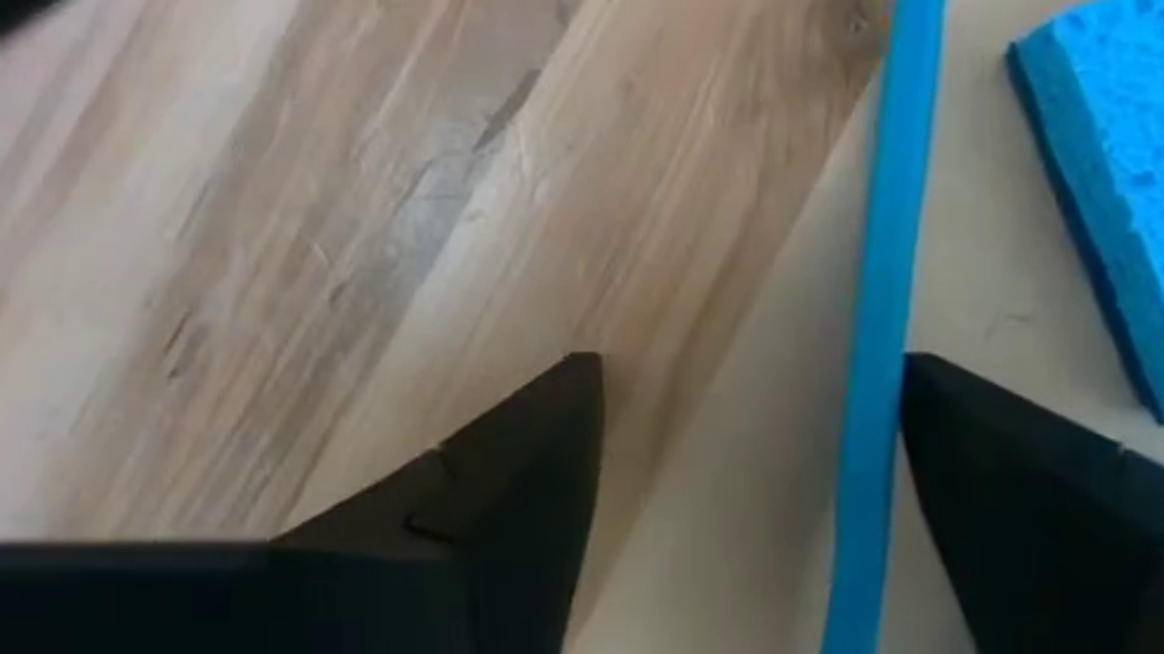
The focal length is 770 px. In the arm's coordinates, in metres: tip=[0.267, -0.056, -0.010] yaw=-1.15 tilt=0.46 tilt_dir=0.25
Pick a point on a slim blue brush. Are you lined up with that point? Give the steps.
Slim blue brush: at (881, 301)
Where the gripper would land: (756, 392)
Gap right in the picture ≈ 0.016 m
Gap up in the picture ≈ 0.013 m
Picture right, in the arm's axes = (cos(yaw), sin(yaw)) = (cos(-1.15), sin(-1.15)) = (0.408, -0.913)
Picture up, in the arm's axes = (-sin(yaw), cos(yaw)) = (0.913, 0.408)
Move = gap right × picture right + gap up × picture up = 0.016 × (0.408, -0.913) + 0.013 × (0.913, 0.408) = (0.018, -0.009) m
Target = tip + move = (0.267, -0.056) + (0.018, -0.009) = (0.285, -0.065) m
Length of the move = √(0.018² + (-0.009)²) = 0.02012 m
Lined up (within 0.02 m)? 0.02012 ≥ 0.02, so no
